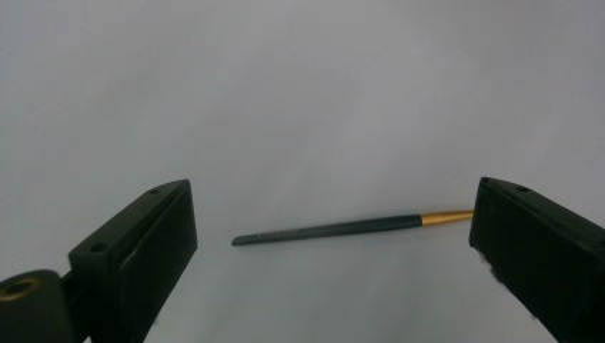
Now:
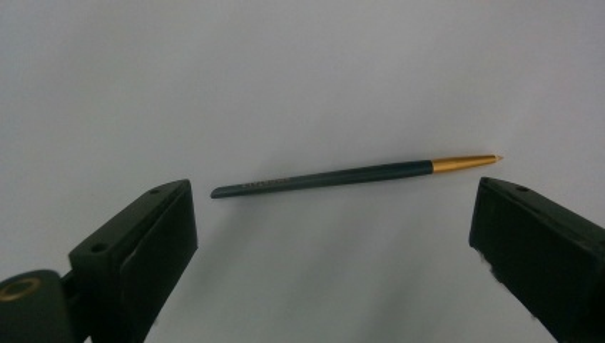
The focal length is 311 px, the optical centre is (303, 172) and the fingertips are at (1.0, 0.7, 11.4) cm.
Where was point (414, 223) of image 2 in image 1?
[408, 270]
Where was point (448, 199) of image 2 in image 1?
[438, 247]
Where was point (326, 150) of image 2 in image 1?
[329, 206]
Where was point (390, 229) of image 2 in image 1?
[386, 275]
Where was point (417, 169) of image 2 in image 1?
[408, 222]
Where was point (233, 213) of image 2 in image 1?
[249, 259]
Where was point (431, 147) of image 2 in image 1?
[421, 204]
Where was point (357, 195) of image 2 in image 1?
[357, 245]
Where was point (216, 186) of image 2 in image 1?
[235, 235]
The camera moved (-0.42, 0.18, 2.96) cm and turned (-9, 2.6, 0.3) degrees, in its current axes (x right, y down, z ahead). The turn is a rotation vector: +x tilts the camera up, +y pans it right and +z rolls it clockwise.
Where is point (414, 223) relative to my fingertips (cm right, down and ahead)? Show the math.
In image 1: (408, 270)
Lens distortion: small
Corrected for the turn = (408, 270) rotated by (9, -2.6, -0.3) degrees = (389, 217)
Shift in x = 389 − 414 = -25 px
Pixels from centre = 389 − 303 = 86 px
Depth = (focal length × move right − pixels from centre × move ahead) / shift = (311 × (-0.42) − 86 × 2.96) / (-25) = (-130.62 − 254.56) / (-25) = -385.18 / (-25) = 15.4 cm
Right of the camera = (x − centre x) × depth / focal length = (414 − 303) × 15.4 / 311 = 5.5 cm
Down from the camera = (y − centre y) × depth / focal length = (223 − 172) × 15.4 / 311 = 2.5 cm
Offset = (right, down, depth) − fingertips = (5.5, 2.5, 15.4) − (1.0, 0.7, 11.4) = (4.5, 1.8, 4.0) cm
Between the fingers? no
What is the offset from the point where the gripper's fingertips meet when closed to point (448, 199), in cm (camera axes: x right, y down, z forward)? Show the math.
In image 1: (438, 247)
Lens distortion: small
Corrected for the turn = (438, 247) rotated by (9, -2.6, -0.3) degrees = (419, 195)
Shift in x = 419 − 448 = -29 px
Pixels from centre = 419 − 303 = 116 px
Depth = (focal length × move right − pixels from centre × move ahead) / shift = (311 × (-0.42) − 116 × 2.96) / (-29) = (-130.62 − 343.36) / (-29) = -473.98 / (-29) = 16.3 cm
Right of the camera = (x − centre x) × depth / focal length = (448 − 303) × 16.3 / 311 = 7.6 cm
Down from the camera = (y − centre y) × depth / focal length = (199 − 172) × 16.3 / 311 = 1.4 cm
Offset = (right, down, depth) − fingertips = (7.6, 1.4, 16.3) − (1.0, 0.7, 11.4) = (6.6, 0.7, 4.9) cm
Between the fingers? no
